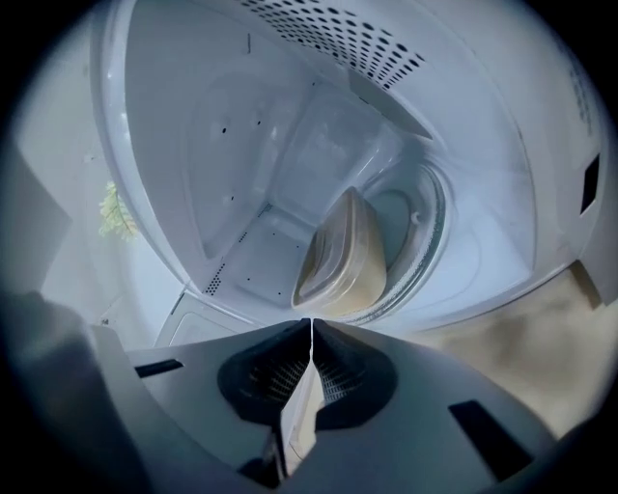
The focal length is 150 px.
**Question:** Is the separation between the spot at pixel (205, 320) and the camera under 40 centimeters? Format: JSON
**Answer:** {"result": true}

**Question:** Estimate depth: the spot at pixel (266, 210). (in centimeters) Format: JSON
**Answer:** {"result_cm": 35.6}

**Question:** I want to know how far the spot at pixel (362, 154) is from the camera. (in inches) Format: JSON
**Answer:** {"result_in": 9.9}

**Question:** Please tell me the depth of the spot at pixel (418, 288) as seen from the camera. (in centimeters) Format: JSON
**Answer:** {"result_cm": 9.3}

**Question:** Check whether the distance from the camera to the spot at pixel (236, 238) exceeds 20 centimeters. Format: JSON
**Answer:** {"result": true}

